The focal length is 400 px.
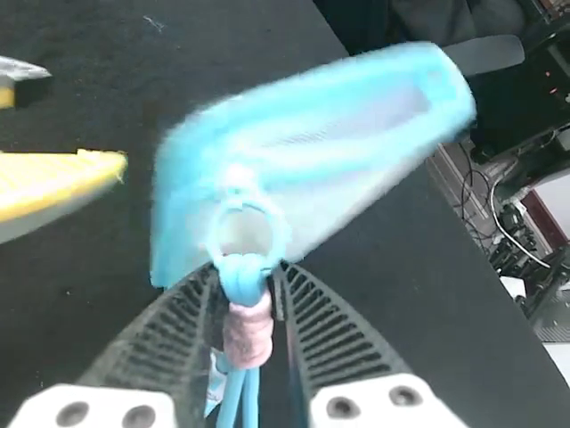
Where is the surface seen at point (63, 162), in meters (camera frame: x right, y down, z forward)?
(-0.071, -0.016, 0.133)

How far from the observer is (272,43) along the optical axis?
433 mm

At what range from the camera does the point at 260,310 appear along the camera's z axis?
0.125 m

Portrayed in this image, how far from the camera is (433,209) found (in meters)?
0.447

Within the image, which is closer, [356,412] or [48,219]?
[356,412]

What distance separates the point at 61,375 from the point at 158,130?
0.198 meters

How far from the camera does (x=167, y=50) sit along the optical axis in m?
0.378

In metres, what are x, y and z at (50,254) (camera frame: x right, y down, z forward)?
(-0.162, 0.031, 0.285)

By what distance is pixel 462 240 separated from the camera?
44.9 cm

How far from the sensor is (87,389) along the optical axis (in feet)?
0.248

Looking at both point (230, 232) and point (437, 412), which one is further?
point (230, 232)

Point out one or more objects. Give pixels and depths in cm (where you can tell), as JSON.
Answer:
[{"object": "pink wrapped binding", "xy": [247, 333], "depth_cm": 12.8}, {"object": "pouch", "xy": [312, 170]}]

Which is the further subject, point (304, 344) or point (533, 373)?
point (533, 373)

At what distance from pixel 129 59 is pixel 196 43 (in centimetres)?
6.9

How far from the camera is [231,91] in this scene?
39.1cm

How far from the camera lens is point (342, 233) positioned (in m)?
0.388

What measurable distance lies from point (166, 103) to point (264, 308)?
0.281 m

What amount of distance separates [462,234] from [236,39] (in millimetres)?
322
